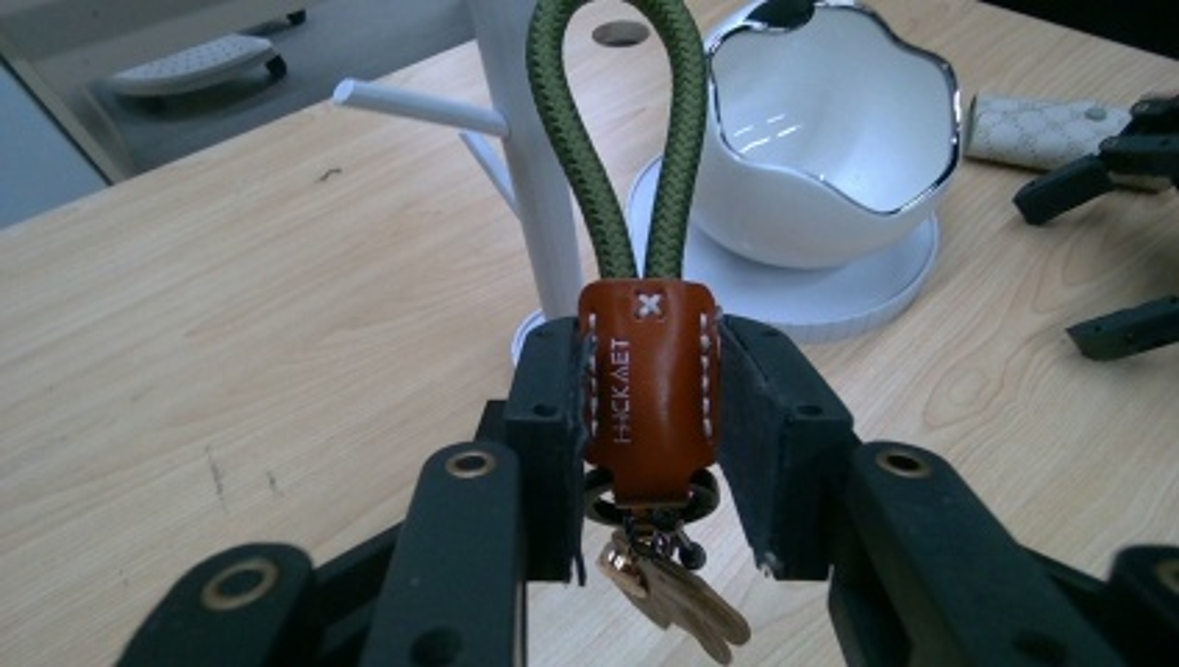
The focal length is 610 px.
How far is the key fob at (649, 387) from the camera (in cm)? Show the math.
Physical size ≈ 3.4 cm
Opposite edges: (649, 279), (649, 507)
Size in the image = 507 - 279 = 228 px
Depth = focal length · physical size / size in the image = 610 · 3.4 / 228 = 9.1 cm
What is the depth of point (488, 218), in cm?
37.0
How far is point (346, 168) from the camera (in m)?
0.415
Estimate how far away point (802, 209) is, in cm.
24.7
